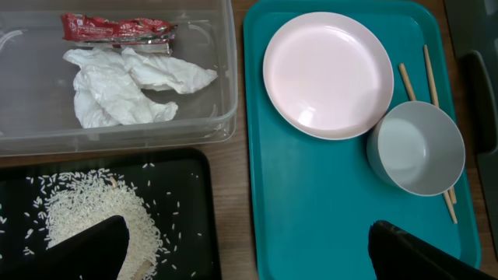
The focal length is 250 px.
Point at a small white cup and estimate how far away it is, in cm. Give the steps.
Position in the image: (415, 148)
Edges: (395, 184), (443, 112)
Span in the image = sqrt((443 - 395)^2 + (184 - 112)^2) = 87 px
True span: about 11.4 cm
Depth = focal length * true span / span in the image = 250 * 11.4 / 87 = 32.8 cm
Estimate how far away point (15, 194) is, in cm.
29.9
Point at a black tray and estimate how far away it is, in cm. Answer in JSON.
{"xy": [179, 176], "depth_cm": 32.4}
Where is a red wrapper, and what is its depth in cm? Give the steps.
Position in the image: (135, 31)
Edges: (63, 26), (169, 33)
Span in the image = sqrt((169 - 63)^2 + (33 - 26)^2) = 106 px
True span: about 12.2 cm
Depth = focal length * true span / span in the image = 250 * 12.2 / 106 = 28.8 cm
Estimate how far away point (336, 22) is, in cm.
37.0
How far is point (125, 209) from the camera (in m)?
0.308
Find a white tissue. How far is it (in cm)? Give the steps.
Position in the image: (159, 72)
Edges: (125, 66), (210, 83)
Span in the image = sqrt((210 - 125)^2 + (83 - 66)^2) = 87 px
True span: about 9.9 cm
Depth = focal length * true span / span in the image = 250 * 9.9 / 87 = 28.4 cm
